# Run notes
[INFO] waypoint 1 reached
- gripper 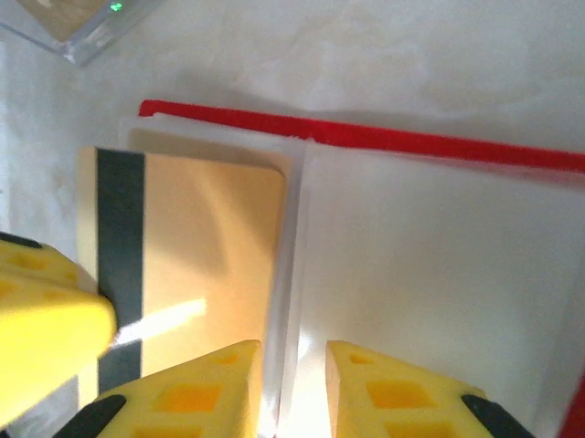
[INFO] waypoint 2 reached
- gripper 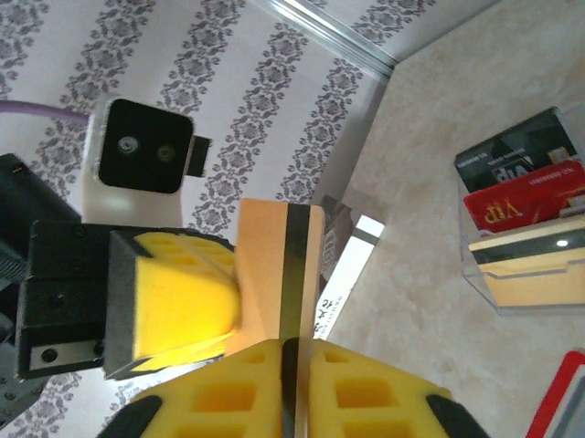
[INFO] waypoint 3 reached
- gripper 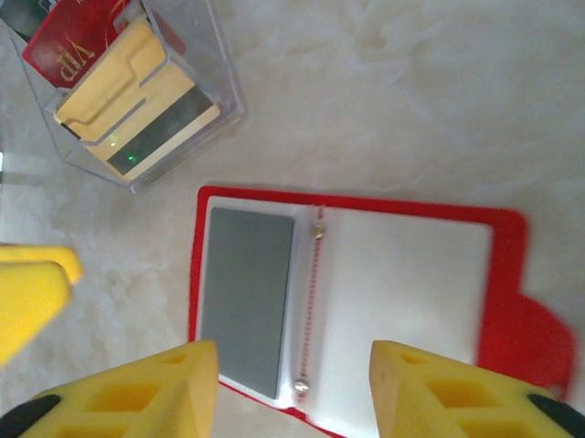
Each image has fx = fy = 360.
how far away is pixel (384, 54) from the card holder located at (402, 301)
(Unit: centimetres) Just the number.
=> 10.3
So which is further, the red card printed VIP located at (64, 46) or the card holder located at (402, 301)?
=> red card printed VIP
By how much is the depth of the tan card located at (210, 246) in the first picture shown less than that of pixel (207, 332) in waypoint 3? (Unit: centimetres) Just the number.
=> 9.2
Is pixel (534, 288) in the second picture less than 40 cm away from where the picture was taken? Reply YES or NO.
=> YES
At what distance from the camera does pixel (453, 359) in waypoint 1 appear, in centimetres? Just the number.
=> 7.8
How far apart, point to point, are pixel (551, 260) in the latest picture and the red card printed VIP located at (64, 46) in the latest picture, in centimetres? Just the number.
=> 25.3
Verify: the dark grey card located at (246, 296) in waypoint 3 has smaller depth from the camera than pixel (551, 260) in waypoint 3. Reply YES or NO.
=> NO
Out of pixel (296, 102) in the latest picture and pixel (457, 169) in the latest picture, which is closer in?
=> pixel (457, 169) in the latest picture
